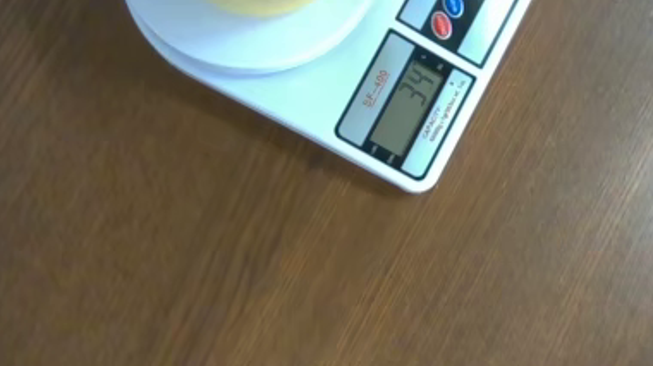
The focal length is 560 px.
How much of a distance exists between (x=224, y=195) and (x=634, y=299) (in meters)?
0.242

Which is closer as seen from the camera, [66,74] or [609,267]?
[609,267]

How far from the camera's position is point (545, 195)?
310 millimetres

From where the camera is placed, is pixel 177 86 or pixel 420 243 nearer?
pixel 420 243

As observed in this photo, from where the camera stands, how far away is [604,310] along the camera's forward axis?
0.295 m

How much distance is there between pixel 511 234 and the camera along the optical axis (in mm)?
308

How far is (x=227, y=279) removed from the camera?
319mm

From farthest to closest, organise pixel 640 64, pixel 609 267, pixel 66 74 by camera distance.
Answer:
1. pixel 66 74
2. pixel 640 64
3. pixel 609 267

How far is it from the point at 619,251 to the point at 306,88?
0.199 meters

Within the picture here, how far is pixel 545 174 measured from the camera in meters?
0.312

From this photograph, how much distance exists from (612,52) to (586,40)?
1.7cm

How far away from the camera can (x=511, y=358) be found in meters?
0.295

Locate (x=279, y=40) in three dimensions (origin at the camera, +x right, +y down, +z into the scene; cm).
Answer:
(-2.3, -7.4, 30.4)

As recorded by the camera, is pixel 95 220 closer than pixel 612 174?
No

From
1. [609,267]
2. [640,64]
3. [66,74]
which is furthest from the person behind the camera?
[66,74]

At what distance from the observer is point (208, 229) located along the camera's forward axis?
0.325 meters

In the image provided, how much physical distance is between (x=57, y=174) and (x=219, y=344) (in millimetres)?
136

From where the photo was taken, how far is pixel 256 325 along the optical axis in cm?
31.2

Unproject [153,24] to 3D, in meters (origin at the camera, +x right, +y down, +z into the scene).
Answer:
(-0.089, -0.082, 0.314)

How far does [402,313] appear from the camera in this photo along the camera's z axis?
12.04 inches

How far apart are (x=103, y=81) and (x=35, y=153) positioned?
57mm

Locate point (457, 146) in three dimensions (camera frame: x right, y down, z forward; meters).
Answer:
(0.077, -0.021, 0.320)

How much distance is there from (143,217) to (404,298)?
0.155 m
